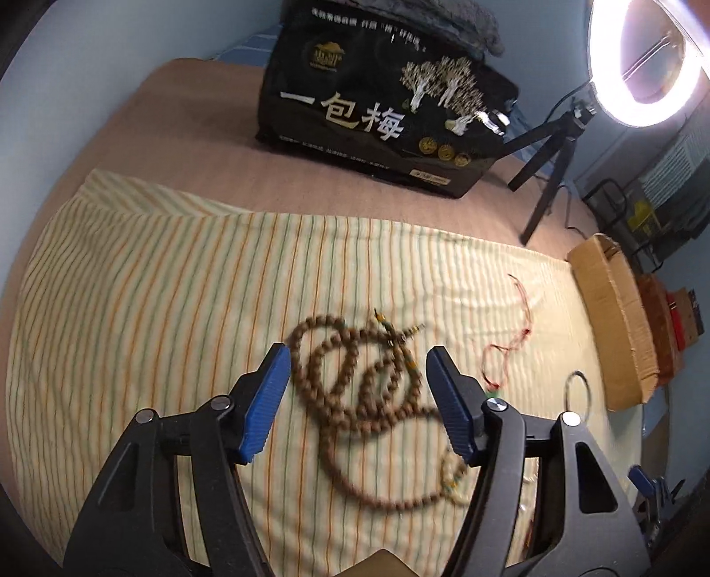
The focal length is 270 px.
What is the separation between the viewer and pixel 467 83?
7.58 inches

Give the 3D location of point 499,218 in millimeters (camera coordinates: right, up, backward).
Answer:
(186, 80, -312)

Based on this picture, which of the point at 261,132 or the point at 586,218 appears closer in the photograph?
the point at 261,132

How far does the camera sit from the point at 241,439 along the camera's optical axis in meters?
0.060

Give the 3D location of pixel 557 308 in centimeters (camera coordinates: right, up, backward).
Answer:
(24.6, -3.5, -26.6)

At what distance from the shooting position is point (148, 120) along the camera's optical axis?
7.89 inches

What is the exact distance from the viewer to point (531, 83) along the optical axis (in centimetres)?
103.6

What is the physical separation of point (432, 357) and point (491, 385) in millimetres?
127

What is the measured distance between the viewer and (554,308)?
0.264 m

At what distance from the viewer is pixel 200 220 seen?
173 mm

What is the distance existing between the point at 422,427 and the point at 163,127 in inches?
14.30

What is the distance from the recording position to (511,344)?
216 mm

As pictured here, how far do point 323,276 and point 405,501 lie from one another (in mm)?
166

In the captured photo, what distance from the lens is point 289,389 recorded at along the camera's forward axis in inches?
5.82

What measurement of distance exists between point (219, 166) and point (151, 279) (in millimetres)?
117

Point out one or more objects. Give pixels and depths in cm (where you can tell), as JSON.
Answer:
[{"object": "ring light", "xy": [644, 58]}, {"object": "black printed bag", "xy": [382, 111], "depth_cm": 20.7}, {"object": "brown wooden bead necklace", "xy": [355, 386]}, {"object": "open cardboard box", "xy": [608, 320]}]

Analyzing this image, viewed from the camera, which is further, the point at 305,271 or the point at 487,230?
the point at 487,230

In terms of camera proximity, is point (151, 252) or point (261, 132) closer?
point (151, 252)
